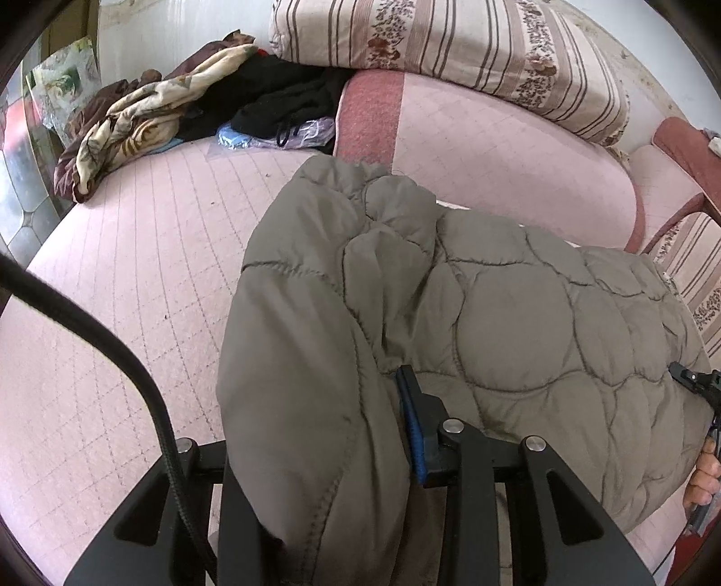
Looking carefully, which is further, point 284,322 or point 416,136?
point 416,136

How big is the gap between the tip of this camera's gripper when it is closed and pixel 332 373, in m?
0.045

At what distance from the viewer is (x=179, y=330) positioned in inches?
8.77

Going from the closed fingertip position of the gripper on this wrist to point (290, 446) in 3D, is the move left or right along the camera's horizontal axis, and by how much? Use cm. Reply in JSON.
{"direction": "left", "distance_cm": 1.8}

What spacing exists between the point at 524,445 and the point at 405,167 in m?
0.450

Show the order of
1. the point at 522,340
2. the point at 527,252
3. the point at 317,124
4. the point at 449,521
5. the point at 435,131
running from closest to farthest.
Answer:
the point at 449,521 → the point at 522,340 → the point at 527,252 → the point at 435,131 → the point at 317,124

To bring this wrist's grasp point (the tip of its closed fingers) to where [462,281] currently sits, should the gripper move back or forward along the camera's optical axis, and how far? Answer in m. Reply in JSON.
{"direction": "forward", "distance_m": 0.041}

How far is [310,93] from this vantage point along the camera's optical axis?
0.432 metres

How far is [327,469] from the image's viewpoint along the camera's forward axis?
0.220ft

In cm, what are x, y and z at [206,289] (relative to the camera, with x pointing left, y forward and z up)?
(15.6, 25.5, 1.4)

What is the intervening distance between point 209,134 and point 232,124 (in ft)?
0.262

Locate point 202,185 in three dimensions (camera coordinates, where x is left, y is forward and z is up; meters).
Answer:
(0.243, 0.355, 0.183)

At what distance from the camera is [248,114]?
0.407 m

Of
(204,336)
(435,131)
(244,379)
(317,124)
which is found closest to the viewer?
(244,379)

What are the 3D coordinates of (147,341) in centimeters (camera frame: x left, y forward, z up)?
(20.2, 20.8, -3.7)

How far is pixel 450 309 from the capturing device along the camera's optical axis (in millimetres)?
161

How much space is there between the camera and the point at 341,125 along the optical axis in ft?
1.412

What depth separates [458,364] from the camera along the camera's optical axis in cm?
14.5

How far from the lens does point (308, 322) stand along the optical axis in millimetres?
96

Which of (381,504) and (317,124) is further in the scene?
(317,124)

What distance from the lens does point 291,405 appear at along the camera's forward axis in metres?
0.074

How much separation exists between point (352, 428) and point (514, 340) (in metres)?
0.118

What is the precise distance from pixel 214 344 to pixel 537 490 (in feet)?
0.809

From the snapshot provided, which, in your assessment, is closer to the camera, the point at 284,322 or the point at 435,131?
the point at 284,322

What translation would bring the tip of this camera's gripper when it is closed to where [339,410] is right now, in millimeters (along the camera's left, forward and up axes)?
(6, -49, 1)

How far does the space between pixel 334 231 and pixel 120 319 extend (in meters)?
0.256

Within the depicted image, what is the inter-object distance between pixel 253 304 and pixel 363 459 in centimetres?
6.4
